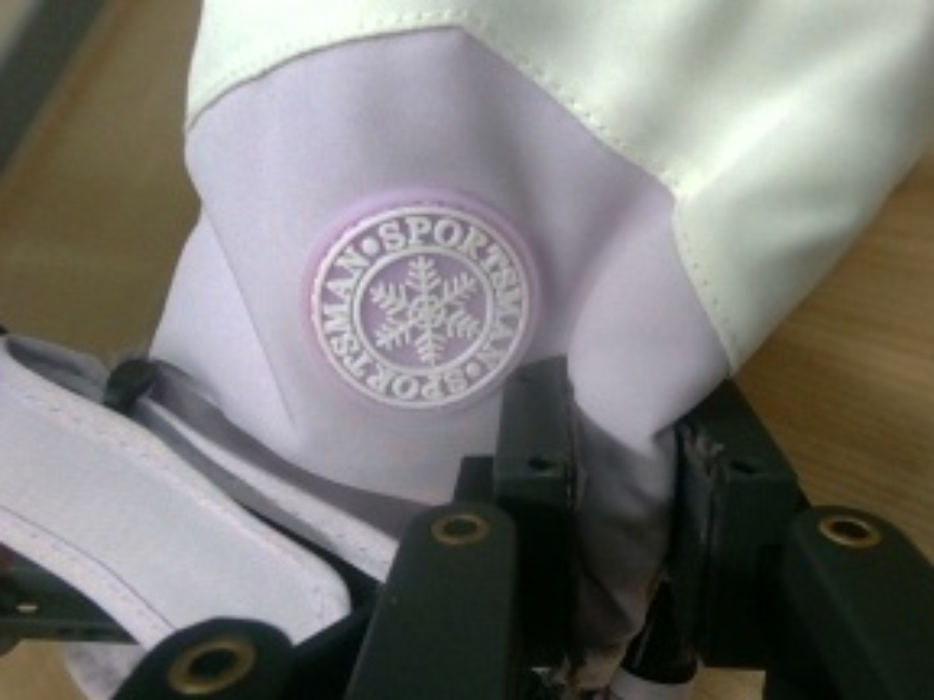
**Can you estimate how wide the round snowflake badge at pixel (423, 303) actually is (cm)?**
Around 2.8 centimeters.

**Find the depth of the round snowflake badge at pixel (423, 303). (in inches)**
Around 3.5 inches.

